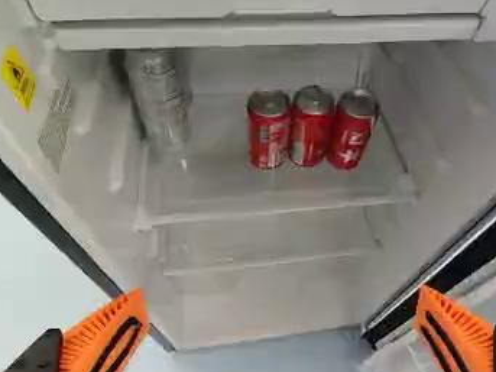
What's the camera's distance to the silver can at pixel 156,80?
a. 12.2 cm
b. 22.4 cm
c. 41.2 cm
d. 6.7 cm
c. 41.2 cm
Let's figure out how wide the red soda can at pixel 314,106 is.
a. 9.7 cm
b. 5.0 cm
b. 5.0 cm
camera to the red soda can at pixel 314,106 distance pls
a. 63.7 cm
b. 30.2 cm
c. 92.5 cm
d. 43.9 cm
d. 43.9 cm
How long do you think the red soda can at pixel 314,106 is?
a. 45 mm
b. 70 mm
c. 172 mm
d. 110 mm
d. 110 mm
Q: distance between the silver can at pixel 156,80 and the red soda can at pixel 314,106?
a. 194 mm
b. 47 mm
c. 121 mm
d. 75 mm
a. 194 mm
